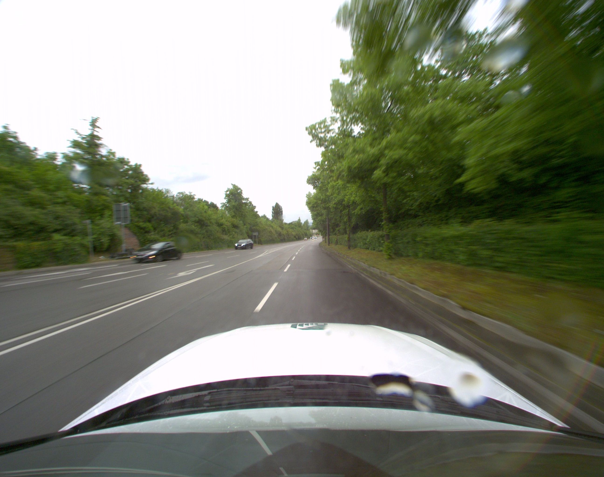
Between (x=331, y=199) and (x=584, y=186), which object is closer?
(x=584, y=186)

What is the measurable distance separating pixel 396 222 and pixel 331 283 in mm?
16578

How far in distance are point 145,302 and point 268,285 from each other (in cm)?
340

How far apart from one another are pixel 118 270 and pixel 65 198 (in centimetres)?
709

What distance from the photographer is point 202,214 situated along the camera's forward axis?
111 feet

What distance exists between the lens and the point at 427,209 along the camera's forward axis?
54.0ft

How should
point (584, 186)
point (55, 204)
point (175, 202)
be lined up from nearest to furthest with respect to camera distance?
point (584, 186) < point (55, 204) < point (175, 202)

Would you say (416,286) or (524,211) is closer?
(416,286)

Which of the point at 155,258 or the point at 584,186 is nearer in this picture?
the point at 584,186

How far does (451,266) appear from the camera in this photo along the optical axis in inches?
256

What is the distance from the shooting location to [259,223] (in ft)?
189

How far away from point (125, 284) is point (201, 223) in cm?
2527

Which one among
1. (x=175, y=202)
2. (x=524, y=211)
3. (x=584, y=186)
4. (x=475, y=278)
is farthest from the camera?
(x=175, y=202)

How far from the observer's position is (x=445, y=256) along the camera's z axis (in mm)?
7126

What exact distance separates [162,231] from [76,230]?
31.5 feet

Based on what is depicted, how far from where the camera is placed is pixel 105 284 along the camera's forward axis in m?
8.49

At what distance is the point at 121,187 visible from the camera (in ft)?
69.6

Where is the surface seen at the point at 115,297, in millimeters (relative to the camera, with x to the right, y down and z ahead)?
(-5442, 1689, 6437)

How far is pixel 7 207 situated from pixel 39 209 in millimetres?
1683

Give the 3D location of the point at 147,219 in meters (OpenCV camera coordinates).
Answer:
(-16.60, -1.87, 23.63)

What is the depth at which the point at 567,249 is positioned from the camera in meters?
3.68

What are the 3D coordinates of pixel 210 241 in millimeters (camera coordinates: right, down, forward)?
(-13329, 620, 31430)

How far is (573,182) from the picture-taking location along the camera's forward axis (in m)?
7.14
